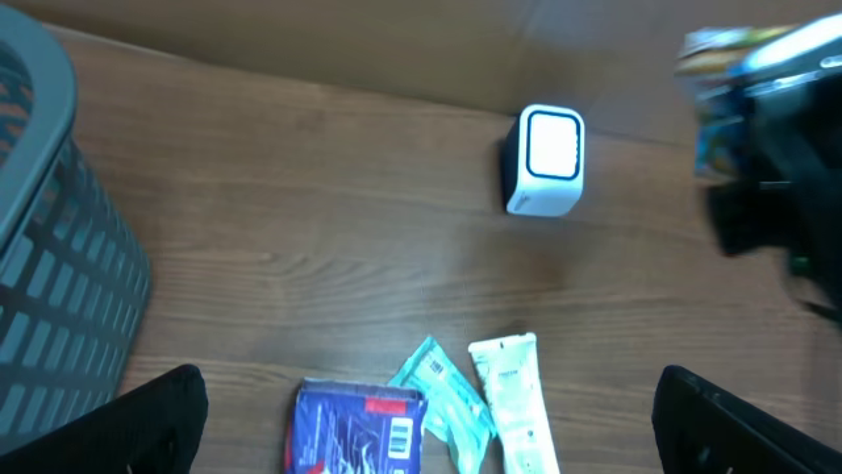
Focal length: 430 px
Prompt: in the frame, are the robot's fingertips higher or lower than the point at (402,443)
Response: higher

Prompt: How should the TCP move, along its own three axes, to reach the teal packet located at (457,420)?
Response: right by 3.5 centimetres, down by 28.5 centimetres, forward by 23.7 centimetres

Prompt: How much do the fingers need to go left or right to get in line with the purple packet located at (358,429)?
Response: left by 5.7 centimetres

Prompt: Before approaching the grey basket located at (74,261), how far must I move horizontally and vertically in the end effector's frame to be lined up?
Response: left by 22.9 centimetres, down by 6.4 centimetres

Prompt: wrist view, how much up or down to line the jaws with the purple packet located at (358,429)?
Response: down by 24.7 centimetres

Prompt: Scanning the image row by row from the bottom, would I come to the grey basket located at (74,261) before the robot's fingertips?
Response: no

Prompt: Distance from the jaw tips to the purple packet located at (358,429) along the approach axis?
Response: 19.4 centimetres

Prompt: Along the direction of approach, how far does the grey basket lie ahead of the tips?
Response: 17.2 centimetres

